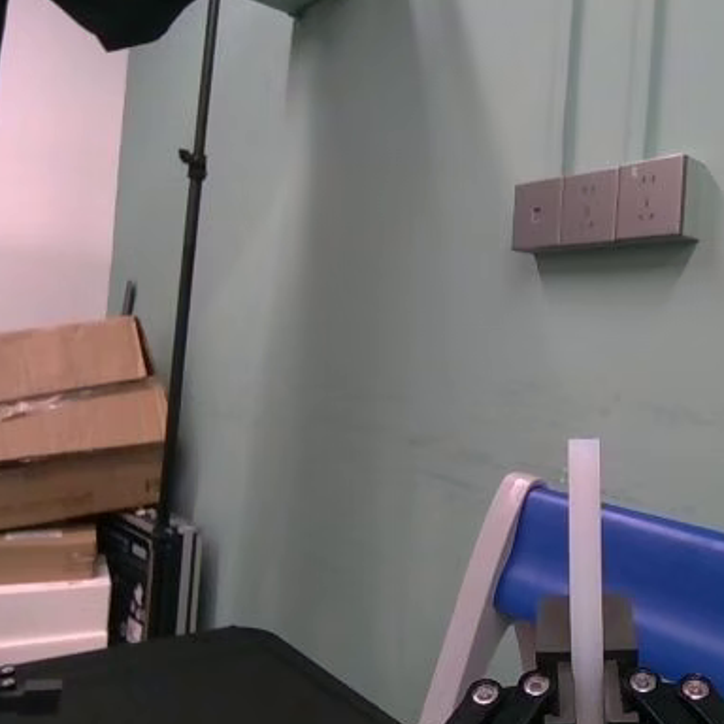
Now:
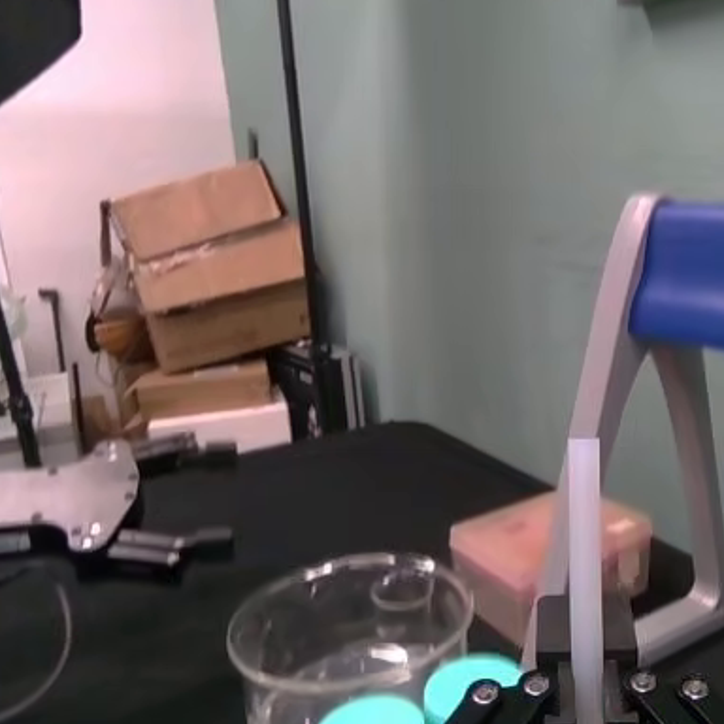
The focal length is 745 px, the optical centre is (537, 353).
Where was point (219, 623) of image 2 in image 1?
out of view
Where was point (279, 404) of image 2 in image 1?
[101, 579]
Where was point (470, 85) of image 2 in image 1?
[365, 289]
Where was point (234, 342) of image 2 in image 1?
[64, 504]
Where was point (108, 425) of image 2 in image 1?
out of view
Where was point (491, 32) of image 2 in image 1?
[392, 246]
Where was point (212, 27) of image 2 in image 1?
[111, 179]
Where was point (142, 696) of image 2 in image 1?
out of view
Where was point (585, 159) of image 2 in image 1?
[467, 377]
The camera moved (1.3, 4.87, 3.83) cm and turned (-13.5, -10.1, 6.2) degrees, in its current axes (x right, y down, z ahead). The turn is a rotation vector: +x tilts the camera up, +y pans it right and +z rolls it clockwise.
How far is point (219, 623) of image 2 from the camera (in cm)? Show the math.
In image 1: out of view, so can't triangulate
Depth ≈ 50.1 cm
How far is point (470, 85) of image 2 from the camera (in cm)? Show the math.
In image 1: (365, 289)
Lens distortion: small
Corrected for the turn = (365, 289) rotated by (13.5, 10.1, -6.2) degrees = (479, 122)
Shift in y = 122 − 85 = 37 px
Pixels from centre = 122 − 353 = -231 px
Depth = (focal length × move down − pixels from centre × move ahead) ÷ shift = (745 × 4.87 − (-231) × 3.83) ÷ 37 = (3628.15 − (-884.73)) ÷ 37 = 4512.88 ÷ 37 = 122.0 cm
